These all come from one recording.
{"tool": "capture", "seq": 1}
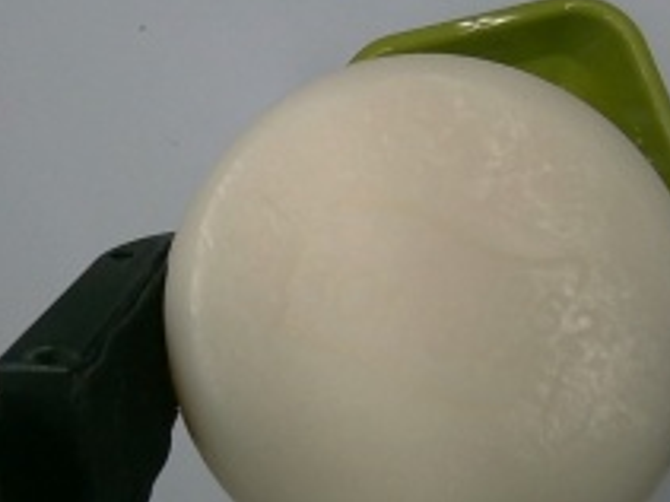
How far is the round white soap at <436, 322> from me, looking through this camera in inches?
~2.9 inches
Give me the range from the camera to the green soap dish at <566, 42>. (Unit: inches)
~8.3 inches
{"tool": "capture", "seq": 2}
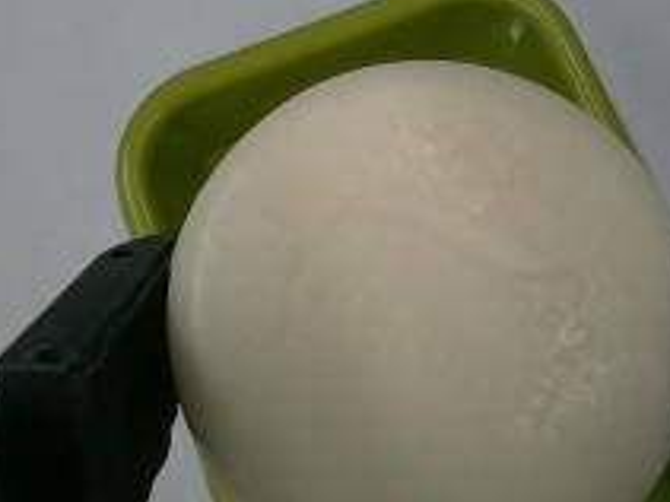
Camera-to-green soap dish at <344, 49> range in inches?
~5.3 inches
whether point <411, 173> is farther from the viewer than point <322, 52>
no
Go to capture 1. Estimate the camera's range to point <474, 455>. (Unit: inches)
~2.8 inches
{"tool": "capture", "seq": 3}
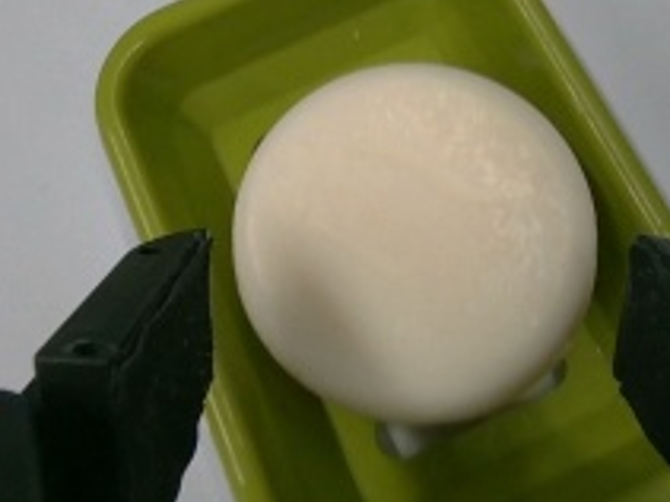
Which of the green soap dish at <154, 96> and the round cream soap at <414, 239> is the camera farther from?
the green soap dish
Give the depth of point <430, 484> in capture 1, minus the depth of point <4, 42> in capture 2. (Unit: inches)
-4.3 inches
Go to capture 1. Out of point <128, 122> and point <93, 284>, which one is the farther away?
point <128, 122>
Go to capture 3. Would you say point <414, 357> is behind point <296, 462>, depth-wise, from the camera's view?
no
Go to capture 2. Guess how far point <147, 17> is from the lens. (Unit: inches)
~7.0 inches
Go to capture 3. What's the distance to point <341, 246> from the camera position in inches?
~4.5 inches
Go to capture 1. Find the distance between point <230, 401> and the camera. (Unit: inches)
~2.9 inches
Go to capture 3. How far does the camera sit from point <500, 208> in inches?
~4.4 inches
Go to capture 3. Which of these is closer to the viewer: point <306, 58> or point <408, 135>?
point <408, 135>
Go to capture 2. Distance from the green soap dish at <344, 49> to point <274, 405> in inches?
~3.4 inches
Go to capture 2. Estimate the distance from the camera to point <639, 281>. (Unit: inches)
~2.7 inches
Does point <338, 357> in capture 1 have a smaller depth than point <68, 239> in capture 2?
yes
